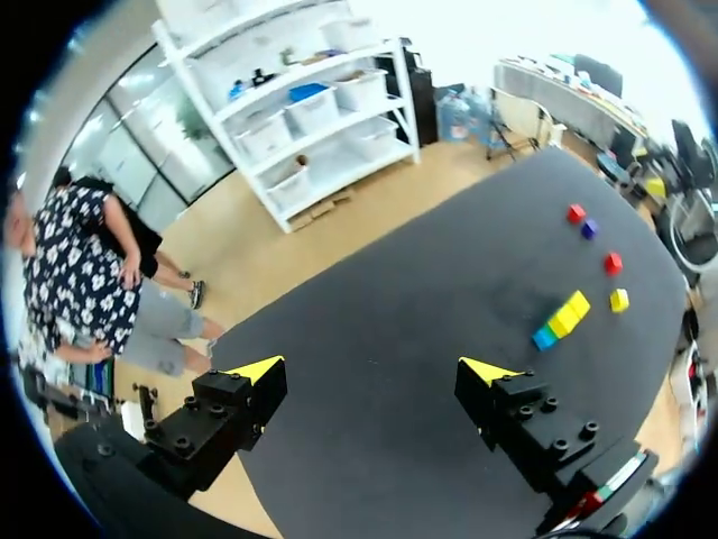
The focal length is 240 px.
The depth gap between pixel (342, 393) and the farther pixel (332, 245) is 3.6ft.
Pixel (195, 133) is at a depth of 5.7ft.
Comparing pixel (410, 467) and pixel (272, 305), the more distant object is pixel (272, 305).
